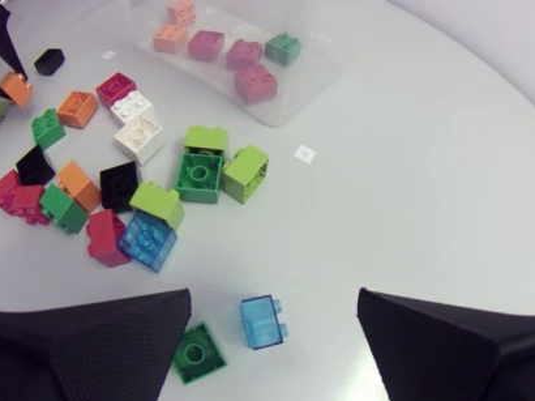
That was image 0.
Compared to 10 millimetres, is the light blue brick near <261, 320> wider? yep
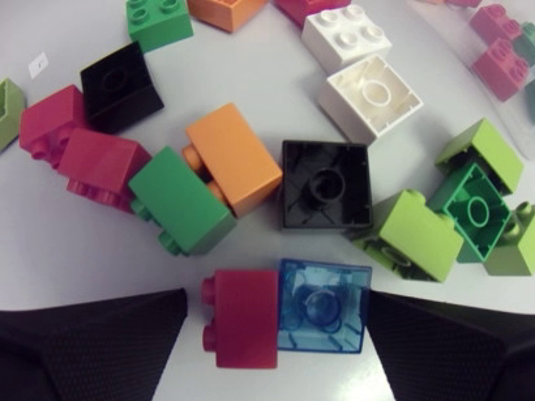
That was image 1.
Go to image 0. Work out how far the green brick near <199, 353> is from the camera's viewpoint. The image puts the green brick near <199, 353> at a depth of 173 millimetres.
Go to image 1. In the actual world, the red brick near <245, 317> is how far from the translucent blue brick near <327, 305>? As the crow flies, the red brick near <245, 317> to the translucent blue brick near <327, 305> is 28 millimetres.
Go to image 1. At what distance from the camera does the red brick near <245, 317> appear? The z-distance from the camera to the red brick near <245, 317> is 86 millimetres.
